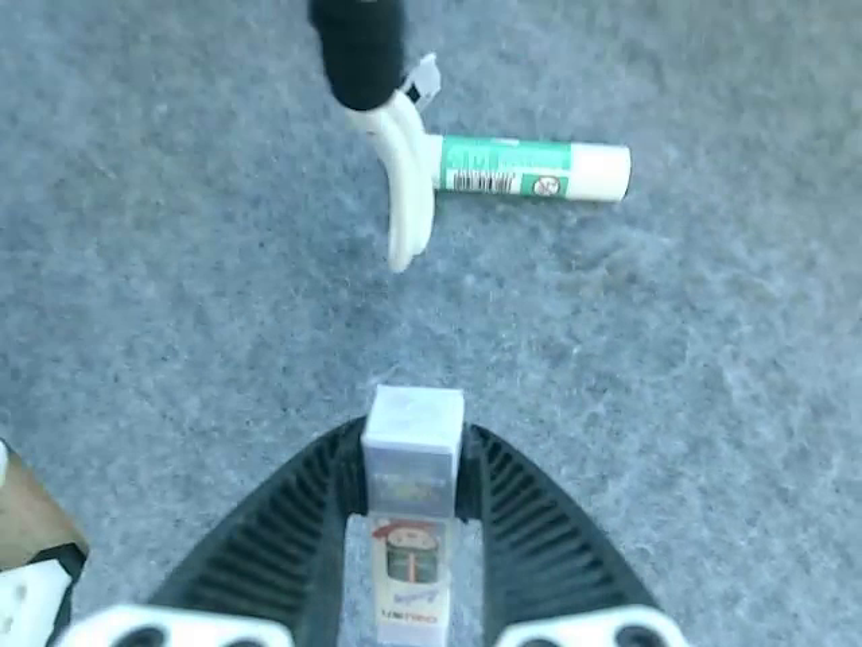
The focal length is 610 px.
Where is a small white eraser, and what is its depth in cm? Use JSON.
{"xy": [414, 437], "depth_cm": 11.7}
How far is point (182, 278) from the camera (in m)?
0.227
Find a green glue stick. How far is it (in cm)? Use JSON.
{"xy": [532, 167], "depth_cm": 21.9}
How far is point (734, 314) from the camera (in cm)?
22.6
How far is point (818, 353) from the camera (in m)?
0.223
